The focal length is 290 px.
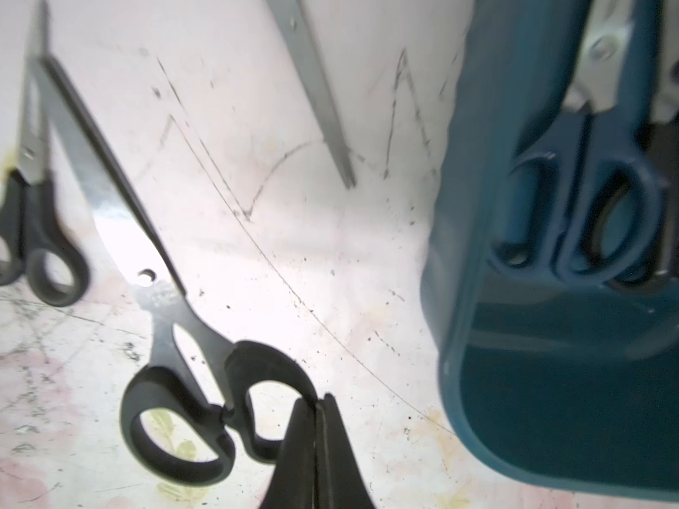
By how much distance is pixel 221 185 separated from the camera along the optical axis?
137mm

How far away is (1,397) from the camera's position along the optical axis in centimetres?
17.1

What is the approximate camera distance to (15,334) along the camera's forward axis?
0.517 ft

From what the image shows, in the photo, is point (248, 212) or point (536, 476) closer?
point (536, 476)

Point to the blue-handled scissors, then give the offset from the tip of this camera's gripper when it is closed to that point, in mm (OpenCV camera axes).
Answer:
(613, 211), offset (136, -68, 51)

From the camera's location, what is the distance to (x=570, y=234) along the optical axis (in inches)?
5.49

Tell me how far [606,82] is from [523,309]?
99 millimetres

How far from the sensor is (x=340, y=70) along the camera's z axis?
12.5 cm

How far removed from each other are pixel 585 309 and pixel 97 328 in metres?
0.27

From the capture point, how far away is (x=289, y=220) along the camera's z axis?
0.14 metres

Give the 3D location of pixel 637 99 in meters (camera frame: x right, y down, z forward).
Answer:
(0.124, -0.061, 0.132)

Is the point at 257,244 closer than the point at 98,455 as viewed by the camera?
Yes

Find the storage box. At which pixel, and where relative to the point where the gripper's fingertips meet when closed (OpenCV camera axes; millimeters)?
[534, 397], offset (98, 12, 47)

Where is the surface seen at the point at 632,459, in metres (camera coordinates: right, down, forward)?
(0.112, 0.074, 0.123)

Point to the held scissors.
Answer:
(168, 303)

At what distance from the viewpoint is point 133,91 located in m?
0.12

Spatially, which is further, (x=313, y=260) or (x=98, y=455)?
(x=98, y=455)

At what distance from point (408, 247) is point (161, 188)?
129 millimetres

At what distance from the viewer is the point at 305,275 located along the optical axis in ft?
0.51
